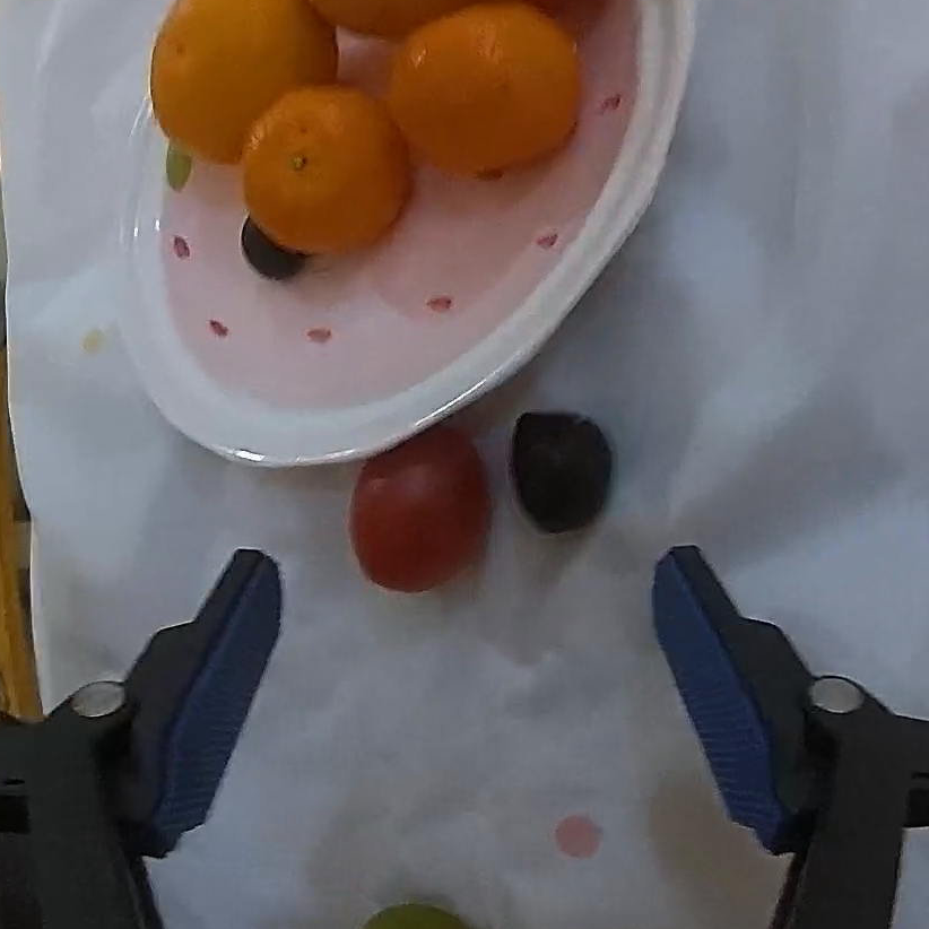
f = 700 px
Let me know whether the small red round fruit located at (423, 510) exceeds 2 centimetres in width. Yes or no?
Yes
